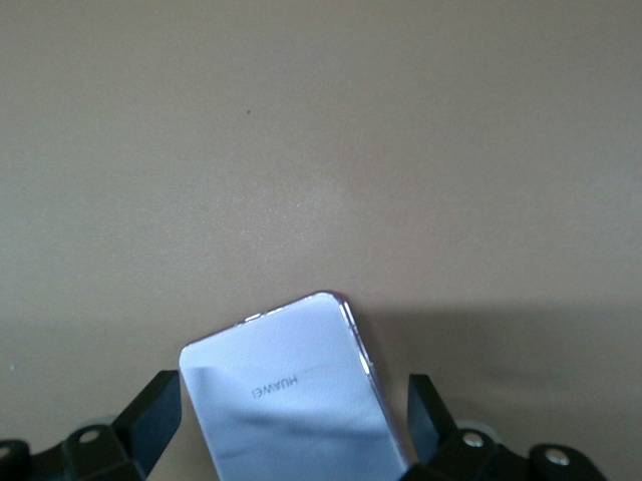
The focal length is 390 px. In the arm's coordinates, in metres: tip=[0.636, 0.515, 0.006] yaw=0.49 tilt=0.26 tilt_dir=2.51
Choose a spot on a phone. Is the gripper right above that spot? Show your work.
Phone: at (292, 385)
Going straight down, the gripper lands at: (297, 383)
Error right in the image ≈ -0.001 m
Error up in the image ≈ 0.002 m
Image right, in the arm's axes = (cos(yaw), sin(yaw)) = (cos(0.49), sin(0.49)) = (0.882, 0.471)
Image up, in the arm's axes = (-sin(yaw), cos(yaw)) = (-0.471, 0.882)
Move = error right × image right + error up × image up = -0.001 × (0.882, 0.471) + 0.002 × (-0.471, 0.882) = (-0.002, 0.001) m
Target = tip + move = (0.636, 0.515) + (-0.002, 0.001) = (0.634, 0.516) m
Distance to move = √((-0.002)² + 0.001²) = 0.002 m
Lined up (within 0.02 m)? 0.002 < 0.02, so yes
